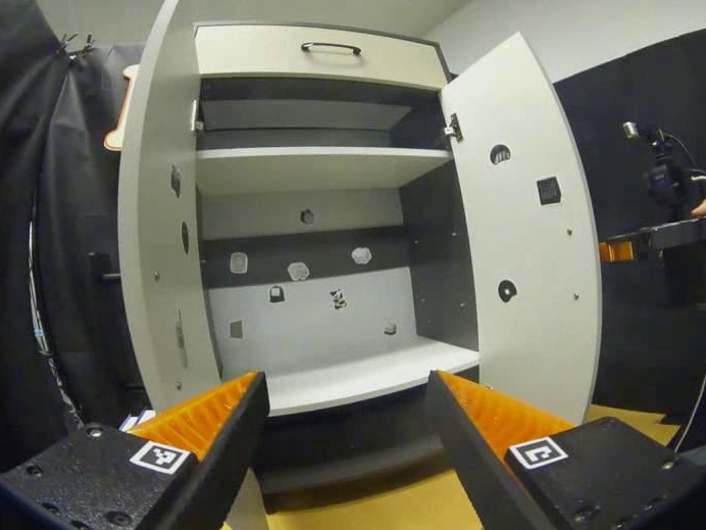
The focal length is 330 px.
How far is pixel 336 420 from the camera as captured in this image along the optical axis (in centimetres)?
71.0

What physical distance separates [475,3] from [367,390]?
94.33 inches

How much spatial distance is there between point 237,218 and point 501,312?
56.5cm

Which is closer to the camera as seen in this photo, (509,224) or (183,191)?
(183,191)

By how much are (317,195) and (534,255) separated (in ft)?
1.632

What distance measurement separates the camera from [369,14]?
1.504m

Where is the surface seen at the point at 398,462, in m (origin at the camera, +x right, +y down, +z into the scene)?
(0.086, 0.423, 0.505)

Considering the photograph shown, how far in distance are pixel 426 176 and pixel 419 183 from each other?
3.3 centimetres

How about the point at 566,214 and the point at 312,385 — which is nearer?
the point at 566,214

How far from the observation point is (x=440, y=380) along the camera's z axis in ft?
0.444

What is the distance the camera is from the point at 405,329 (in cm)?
81.1

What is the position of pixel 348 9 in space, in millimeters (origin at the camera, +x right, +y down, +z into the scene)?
(-15, -1781, 1432)

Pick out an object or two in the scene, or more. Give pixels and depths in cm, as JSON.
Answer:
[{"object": "cabinet", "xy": [325, 218], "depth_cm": 74.3}, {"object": "shelves", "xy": [315, 164], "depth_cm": 54.8}]

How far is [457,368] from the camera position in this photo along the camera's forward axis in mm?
543

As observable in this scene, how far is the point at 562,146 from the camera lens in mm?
349

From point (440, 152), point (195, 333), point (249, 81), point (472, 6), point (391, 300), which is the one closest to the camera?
point (195, 333)

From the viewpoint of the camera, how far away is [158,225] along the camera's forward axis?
0.217m

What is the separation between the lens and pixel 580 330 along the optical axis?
0.353 m
